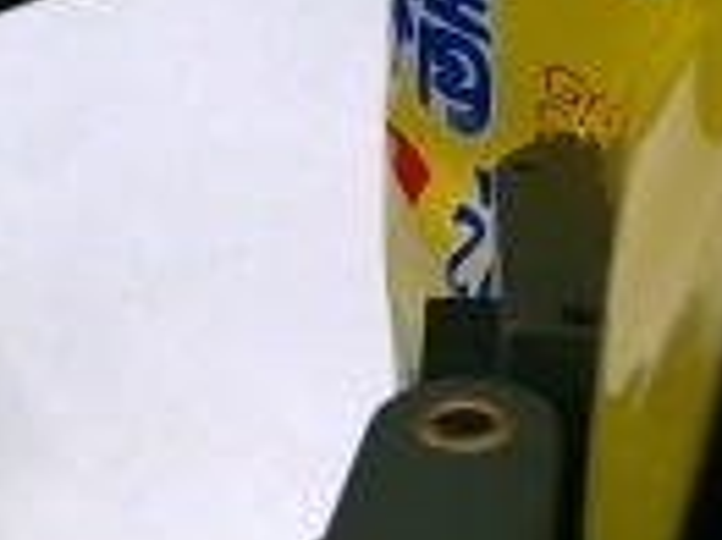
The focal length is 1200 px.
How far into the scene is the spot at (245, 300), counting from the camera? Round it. 44 centimetres
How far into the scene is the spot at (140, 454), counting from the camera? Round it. 39 centimetres
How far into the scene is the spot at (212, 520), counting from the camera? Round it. 36 centimetres
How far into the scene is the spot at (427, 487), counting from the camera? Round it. 7 centimetres
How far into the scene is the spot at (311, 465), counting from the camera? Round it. 37 centimetres
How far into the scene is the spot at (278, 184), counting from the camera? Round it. 49 centimetres
